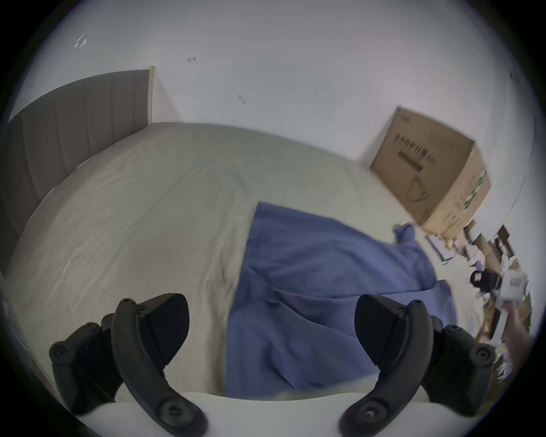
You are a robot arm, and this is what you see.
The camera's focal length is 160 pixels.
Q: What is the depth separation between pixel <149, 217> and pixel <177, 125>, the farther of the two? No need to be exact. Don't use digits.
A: forty-five centimetres
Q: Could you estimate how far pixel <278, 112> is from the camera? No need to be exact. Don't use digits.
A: seventy-seven centimetres
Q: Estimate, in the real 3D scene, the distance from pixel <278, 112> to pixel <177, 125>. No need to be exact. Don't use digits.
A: fifty-seven centimetres
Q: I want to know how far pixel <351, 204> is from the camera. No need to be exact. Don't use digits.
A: forty-six centimetres
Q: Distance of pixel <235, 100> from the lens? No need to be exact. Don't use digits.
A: seventy-two centimetres
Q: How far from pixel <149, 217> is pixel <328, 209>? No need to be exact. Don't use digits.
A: forty-one centimetres
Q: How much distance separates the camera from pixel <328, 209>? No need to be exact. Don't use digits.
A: forty centimetres
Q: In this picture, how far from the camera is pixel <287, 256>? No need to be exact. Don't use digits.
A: twenty-seven centimetres
